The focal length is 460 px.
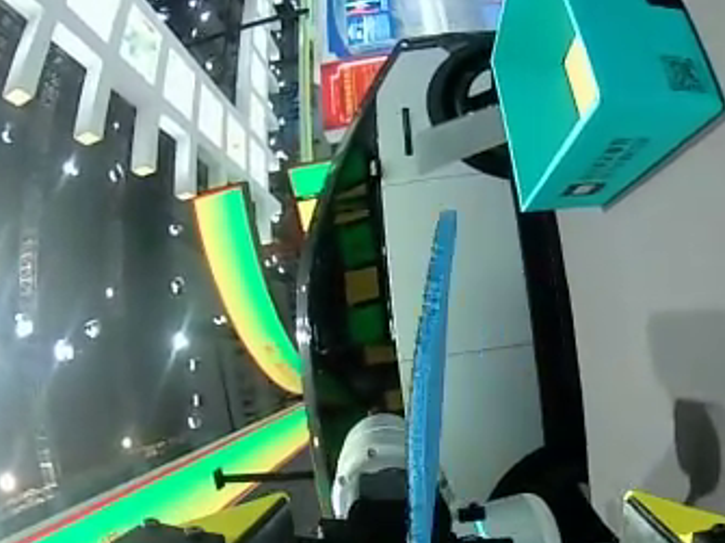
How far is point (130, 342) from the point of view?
5527mm

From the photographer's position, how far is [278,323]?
6571 millimetres

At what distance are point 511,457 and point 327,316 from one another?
1.346 metres

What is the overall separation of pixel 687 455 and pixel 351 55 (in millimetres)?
7007

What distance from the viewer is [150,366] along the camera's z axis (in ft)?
19.067

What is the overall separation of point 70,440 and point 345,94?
5.900 meters

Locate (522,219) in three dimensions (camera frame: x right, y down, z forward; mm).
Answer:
(923, -322, 2568)

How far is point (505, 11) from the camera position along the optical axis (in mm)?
571

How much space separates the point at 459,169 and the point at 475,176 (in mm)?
99

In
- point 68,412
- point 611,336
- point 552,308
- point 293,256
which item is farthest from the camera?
point 293,256

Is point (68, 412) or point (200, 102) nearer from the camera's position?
point (68, 412)

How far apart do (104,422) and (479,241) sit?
4948 millimetres

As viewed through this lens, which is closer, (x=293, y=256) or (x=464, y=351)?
(x=464, y=351)

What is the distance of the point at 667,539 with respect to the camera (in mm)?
64

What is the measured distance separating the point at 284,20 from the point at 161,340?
5512 millimetres

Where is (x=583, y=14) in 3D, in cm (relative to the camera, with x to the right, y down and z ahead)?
(18.6, -25.0, 34.4)

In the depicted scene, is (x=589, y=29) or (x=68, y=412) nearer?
(x=589, y=29)

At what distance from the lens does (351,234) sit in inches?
109.41

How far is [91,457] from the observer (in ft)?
14.931

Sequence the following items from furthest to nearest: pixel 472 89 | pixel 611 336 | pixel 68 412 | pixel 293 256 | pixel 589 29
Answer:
pixel 293 256 → pixel 68 412 → pixel 472 89 → pixel 611 336 → pixel 589 29

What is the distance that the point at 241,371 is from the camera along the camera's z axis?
22.384 feet

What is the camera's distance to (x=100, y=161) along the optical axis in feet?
16.765

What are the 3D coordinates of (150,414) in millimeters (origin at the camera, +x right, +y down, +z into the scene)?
(-3025, 1817, 5679)
